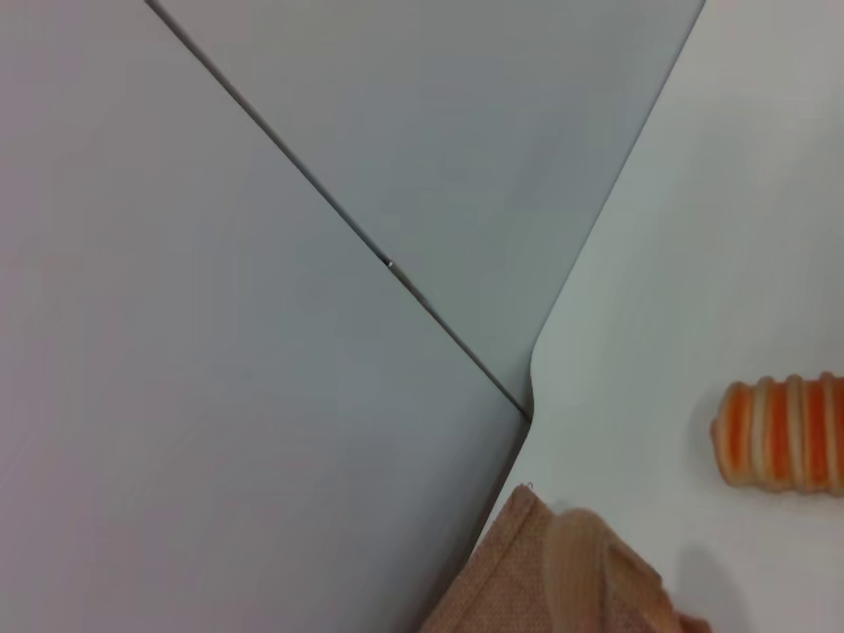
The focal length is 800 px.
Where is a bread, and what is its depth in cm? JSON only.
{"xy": [780, 435], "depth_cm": 36.6}
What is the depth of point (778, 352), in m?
0.436
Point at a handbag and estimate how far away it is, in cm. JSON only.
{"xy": [509, 574], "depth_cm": 42.9}
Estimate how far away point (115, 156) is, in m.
0.288
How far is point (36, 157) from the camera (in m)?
0.269
